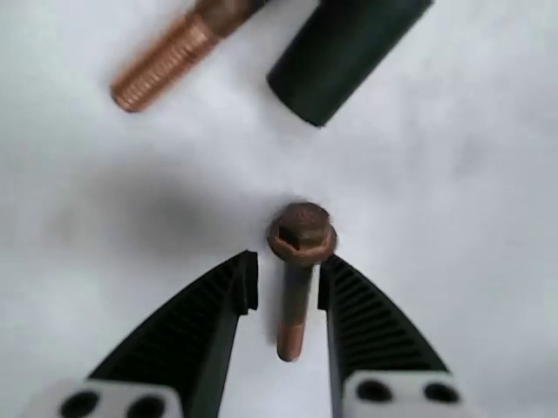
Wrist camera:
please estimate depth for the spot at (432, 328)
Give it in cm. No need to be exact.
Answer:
Its depth is about 16 cm.
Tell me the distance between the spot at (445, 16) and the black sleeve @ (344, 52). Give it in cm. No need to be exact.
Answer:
Looks like 3 cm.
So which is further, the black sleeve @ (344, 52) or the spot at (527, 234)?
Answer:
The spot at (527, 234) is farther.
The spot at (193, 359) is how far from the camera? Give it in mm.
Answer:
The spot at (193, 359) sits about 87 mm away.
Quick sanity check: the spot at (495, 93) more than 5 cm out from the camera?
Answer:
yes
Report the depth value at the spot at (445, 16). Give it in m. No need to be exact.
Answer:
Roughly 0.10 m.
